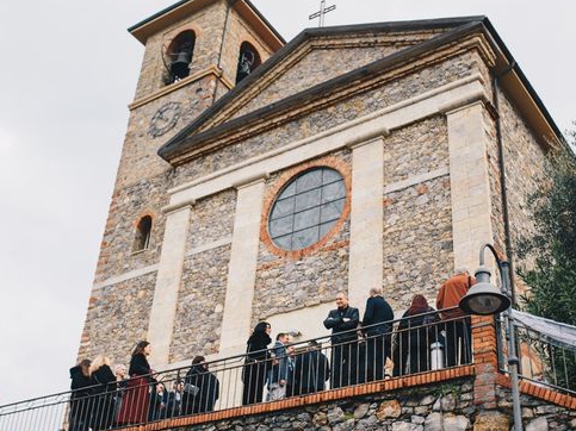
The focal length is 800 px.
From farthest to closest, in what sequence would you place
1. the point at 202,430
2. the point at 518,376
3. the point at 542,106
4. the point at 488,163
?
the point at 542,106, the point at 488,163, the point at 202,430, the point at 518,376

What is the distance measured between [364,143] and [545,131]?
4.14m

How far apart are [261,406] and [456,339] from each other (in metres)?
2.36

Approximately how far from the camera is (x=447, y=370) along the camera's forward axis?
320 inches

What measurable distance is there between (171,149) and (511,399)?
1172cm

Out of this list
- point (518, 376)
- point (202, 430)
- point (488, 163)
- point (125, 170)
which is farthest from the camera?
point (125, 170)

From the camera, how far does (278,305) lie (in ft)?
45.5

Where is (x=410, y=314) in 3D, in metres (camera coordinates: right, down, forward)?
(1.43, 1.16, 9.27)

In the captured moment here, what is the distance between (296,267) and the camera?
1405 centimetres

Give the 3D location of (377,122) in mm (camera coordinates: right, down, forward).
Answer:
(1614, -1688, 14472)

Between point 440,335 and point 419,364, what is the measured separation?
428 mm

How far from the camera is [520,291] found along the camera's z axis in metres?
12.5

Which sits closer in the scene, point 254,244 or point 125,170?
point 254,244

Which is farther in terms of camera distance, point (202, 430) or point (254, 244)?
point (254, 244)

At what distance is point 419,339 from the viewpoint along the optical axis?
349 inches

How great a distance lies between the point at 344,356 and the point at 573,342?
2.64 m

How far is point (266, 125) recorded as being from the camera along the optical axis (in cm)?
1639

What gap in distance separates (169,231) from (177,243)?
0.48 m

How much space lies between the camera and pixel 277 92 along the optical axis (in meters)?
17.2

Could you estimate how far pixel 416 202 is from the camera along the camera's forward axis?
13.1 meters

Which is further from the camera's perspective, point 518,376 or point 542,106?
point 542,106

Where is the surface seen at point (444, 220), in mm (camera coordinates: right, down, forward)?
(2454, 84, 12557)

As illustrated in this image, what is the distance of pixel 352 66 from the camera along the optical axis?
16.0 meters
